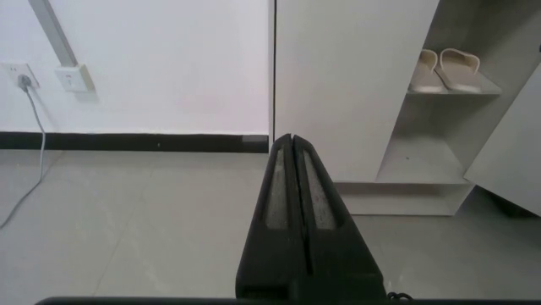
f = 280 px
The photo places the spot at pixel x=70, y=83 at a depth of 83.7 centimetres.
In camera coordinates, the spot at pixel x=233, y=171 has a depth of 94.3 centimetres.
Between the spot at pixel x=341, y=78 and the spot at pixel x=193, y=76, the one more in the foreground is the spot at pixel x=341, y=78.
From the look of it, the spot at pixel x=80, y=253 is 72.7 centimetres from the camera.
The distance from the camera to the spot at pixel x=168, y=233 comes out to 77.3 centimetres.
